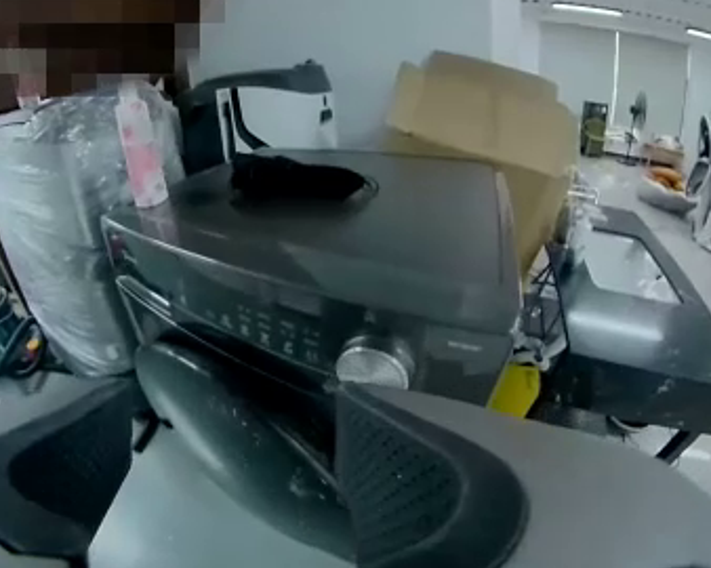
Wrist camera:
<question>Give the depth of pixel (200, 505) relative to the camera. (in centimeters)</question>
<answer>79.4 cm.</answer>
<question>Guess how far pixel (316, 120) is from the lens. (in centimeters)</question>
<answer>122.0 cm.</answer>
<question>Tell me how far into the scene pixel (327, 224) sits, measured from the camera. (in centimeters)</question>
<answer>40.7 cm.</answer>
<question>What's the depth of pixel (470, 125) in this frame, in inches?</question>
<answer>34.5 in.</answer>
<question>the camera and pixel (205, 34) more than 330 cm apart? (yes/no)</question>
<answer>No.</answer>
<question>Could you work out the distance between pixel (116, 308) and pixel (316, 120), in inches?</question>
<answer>41.5 in.</answer>
